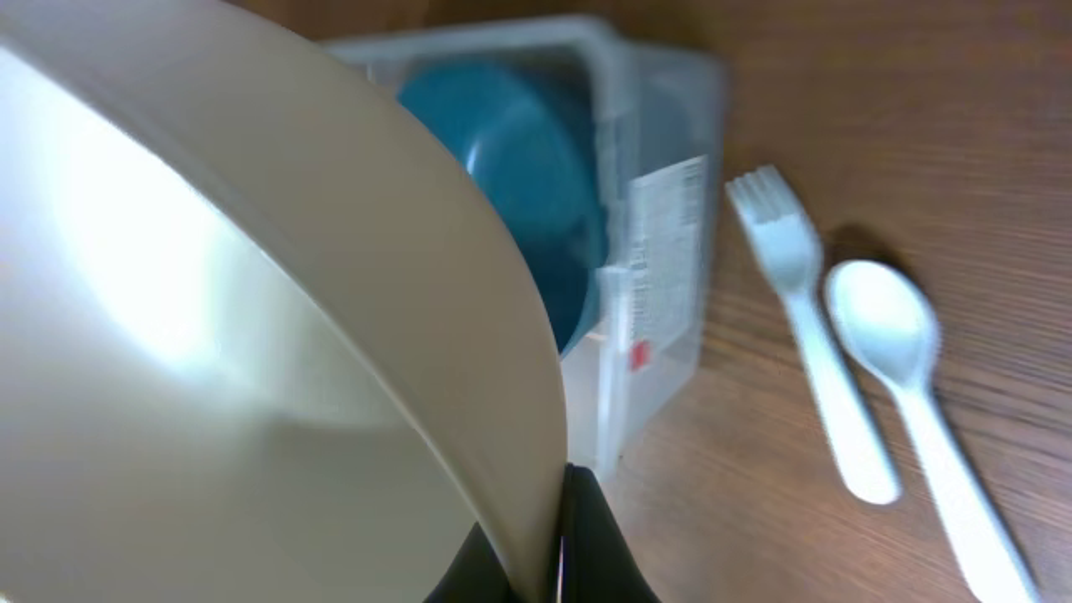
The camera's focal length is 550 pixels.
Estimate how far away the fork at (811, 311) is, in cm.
25.0
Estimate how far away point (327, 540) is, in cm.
14.2
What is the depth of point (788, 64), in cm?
22.1
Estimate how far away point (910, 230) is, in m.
0.209
